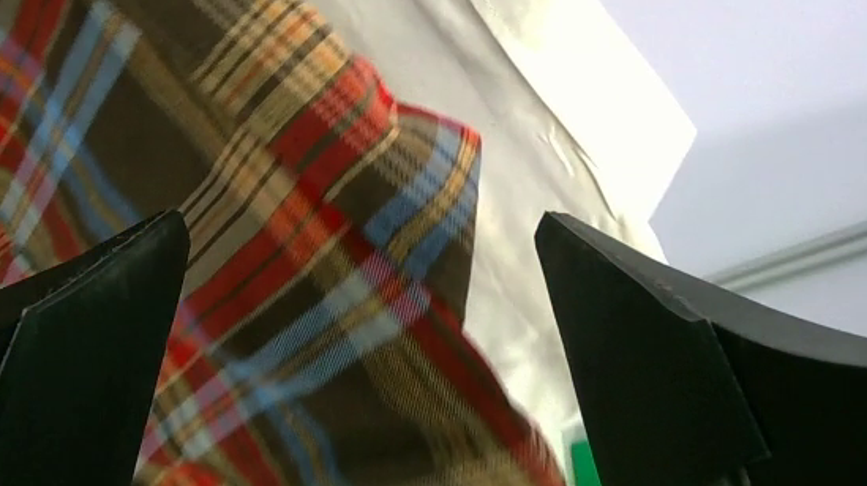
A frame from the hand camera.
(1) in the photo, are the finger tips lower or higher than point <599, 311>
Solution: Higher.
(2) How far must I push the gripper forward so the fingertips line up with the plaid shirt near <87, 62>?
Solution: About 6.5 cm.
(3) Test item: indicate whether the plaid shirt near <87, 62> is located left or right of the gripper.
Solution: Left.
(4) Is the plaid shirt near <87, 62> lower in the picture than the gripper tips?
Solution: No.
